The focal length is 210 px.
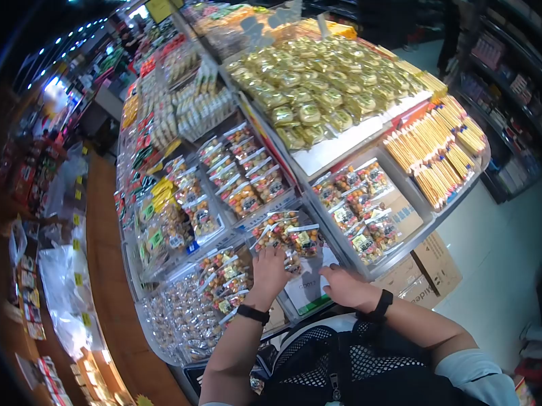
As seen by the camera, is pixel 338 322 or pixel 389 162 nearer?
pixel 338 322

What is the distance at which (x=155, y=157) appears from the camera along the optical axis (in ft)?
1.958

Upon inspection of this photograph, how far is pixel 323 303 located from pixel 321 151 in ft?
1.394

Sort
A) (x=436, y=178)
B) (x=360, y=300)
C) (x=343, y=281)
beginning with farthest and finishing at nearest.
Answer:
(x=436, y=178) → (x=343, y=281) → (x=360, y=300)

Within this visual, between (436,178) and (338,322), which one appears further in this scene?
(436,178)

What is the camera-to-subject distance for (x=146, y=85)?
2.677 feet

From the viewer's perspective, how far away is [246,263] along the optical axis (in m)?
0.643

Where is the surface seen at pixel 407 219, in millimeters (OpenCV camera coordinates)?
(398, 49, 514)

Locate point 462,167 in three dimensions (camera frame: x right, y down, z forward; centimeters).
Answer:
(60.3, -11.5, 44.7)

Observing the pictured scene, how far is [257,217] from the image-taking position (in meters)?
0.573

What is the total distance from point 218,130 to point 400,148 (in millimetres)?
568

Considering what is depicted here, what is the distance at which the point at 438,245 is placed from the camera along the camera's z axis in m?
0.807

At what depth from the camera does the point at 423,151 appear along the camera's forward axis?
50.0cm

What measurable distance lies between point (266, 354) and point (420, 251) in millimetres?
845

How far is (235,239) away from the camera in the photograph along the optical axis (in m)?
0.615

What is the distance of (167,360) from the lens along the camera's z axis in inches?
20.77

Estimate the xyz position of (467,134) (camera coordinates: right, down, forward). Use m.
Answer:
(0.670, -0.245, 0.450)

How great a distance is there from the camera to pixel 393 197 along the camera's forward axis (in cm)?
55.7

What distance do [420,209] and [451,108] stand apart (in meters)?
0.443

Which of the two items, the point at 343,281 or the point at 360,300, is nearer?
the point at 360,300

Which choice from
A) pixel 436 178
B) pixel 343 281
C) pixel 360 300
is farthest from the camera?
pixel 436 178

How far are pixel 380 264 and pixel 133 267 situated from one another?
2.969 ft

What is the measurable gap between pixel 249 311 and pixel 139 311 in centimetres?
58.2
